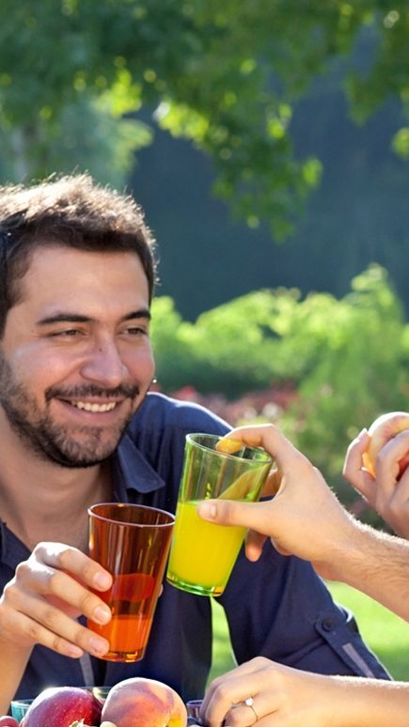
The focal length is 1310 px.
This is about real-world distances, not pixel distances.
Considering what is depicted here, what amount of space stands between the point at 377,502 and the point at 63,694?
0.83m

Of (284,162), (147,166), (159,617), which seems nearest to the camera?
(159,617)

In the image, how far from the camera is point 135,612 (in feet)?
7.39

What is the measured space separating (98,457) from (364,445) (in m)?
0.66

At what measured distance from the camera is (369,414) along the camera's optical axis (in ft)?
36.5

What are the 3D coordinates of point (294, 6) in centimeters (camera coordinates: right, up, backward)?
(66, 262, -959)

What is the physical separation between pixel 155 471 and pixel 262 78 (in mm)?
8646

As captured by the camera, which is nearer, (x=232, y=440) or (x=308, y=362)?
(x=232, y=440)

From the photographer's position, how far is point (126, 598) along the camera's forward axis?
223 cm

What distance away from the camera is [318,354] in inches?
581

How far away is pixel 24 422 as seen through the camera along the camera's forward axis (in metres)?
3.08

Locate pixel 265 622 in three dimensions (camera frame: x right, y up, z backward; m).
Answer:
(0.14, -0.60, -3.03)

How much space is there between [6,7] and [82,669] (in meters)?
8.32

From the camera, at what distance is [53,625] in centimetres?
222

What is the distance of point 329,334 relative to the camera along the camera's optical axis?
1358cm

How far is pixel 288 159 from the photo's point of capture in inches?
484

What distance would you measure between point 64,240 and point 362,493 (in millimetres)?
962

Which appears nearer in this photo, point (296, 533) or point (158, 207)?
point (296, 533)

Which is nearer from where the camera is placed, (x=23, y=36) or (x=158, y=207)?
(x=23, y=36)

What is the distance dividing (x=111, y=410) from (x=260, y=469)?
798mm

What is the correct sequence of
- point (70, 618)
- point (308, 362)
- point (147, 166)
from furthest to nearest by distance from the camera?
point (147, 166)
point (308, 362)
point (70, 618)

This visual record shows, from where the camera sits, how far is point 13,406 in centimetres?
310

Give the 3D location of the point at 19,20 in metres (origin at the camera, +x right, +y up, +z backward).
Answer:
(-1.46, 2.71, -10.34)
